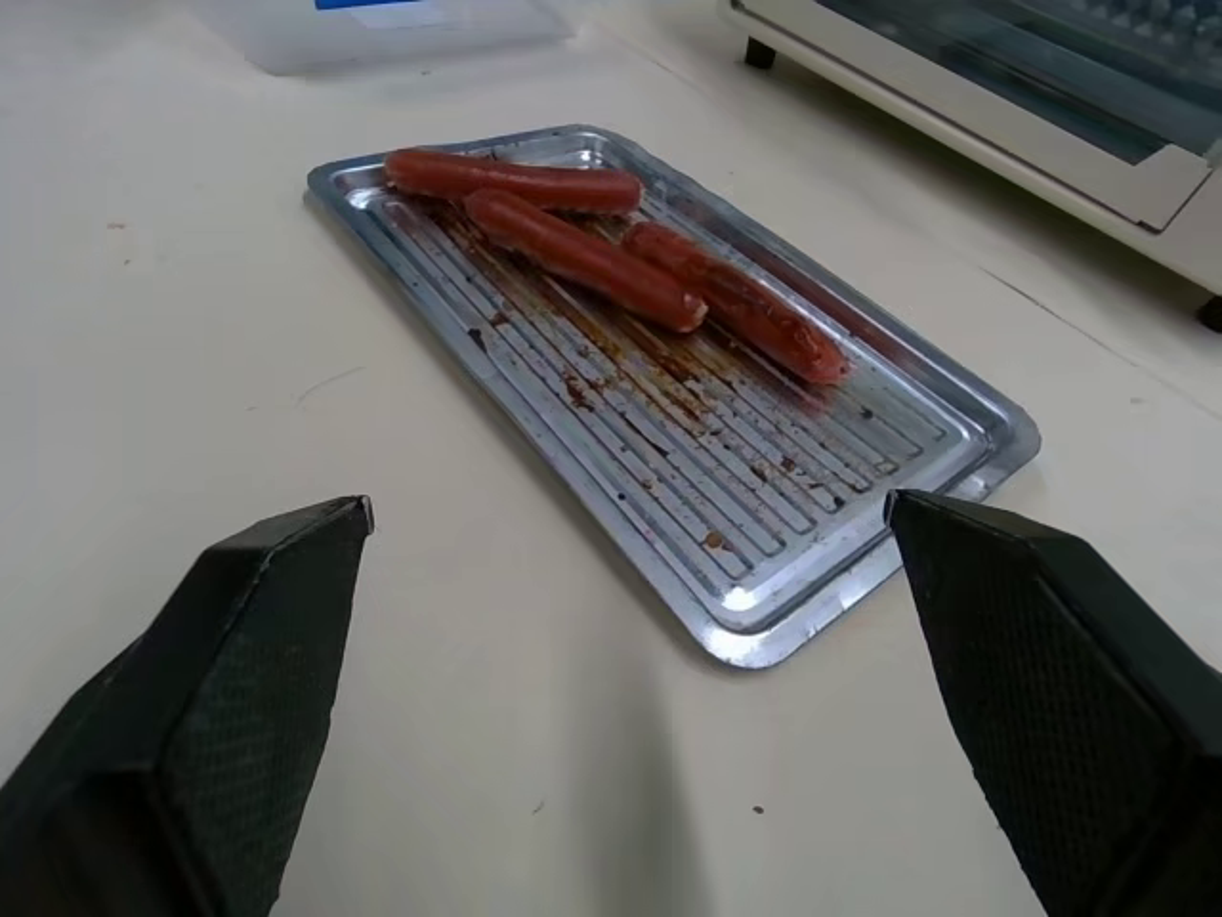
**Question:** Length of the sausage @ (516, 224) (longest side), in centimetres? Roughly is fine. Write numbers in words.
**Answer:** nine centimetres

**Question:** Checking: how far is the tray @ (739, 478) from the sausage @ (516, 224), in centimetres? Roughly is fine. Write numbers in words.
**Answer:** twelve centimetres

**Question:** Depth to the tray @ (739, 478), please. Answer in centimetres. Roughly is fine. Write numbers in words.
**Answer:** twenty-one centimetres

